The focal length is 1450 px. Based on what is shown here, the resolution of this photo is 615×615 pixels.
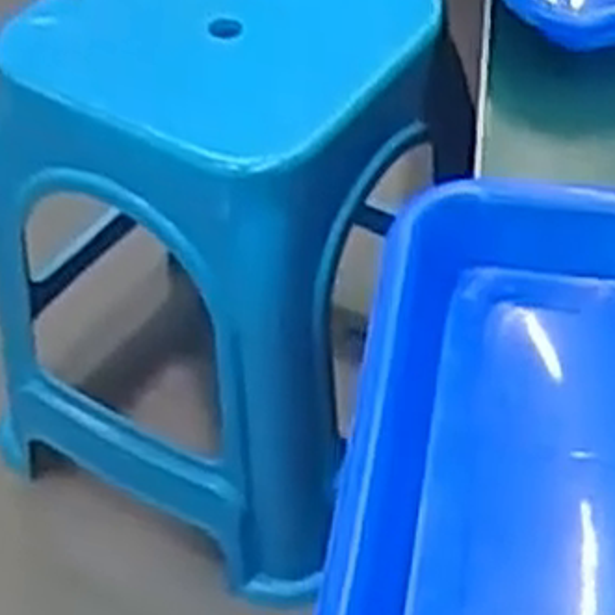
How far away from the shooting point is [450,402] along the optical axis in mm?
447

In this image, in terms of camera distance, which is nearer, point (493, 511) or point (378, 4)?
point (493, 511)

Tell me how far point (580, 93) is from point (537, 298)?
0.122 metres

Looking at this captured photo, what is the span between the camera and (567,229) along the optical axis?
1.538 feet

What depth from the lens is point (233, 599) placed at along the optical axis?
1.268 meters

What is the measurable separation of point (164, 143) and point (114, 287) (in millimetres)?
535

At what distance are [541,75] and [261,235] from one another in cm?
49.7

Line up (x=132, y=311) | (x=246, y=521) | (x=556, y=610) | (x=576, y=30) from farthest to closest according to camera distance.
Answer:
(x=132, y=311), (x=246, y=521), (x=576, y=30), (x=556, y=610)

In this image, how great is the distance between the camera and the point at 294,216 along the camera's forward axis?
1055 mm

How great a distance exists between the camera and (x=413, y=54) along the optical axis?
1115 mm

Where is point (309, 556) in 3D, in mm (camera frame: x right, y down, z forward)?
(2, 214, 1253)

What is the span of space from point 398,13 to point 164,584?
1.750 ft

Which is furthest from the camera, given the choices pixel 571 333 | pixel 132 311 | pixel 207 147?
pixel 132 311

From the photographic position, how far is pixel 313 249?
109.9cm

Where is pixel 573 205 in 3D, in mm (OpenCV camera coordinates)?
(86, -33, 467)

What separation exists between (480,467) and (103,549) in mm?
938

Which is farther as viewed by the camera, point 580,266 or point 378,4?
point 378,4

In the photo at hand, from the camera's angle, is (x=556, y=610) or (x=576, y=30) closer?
(x=556, y=610)

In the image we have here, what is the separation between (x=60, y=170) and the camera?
1.122 metres

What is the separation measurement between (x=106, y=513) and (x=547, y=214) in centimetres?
93.7

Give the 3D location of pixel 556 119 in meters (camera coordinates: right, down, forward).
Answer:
(0.098, -0.074, 0.568)

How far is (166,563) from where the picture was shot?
4.264 feet

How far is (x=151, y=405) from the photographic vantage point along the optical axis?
1546 mm
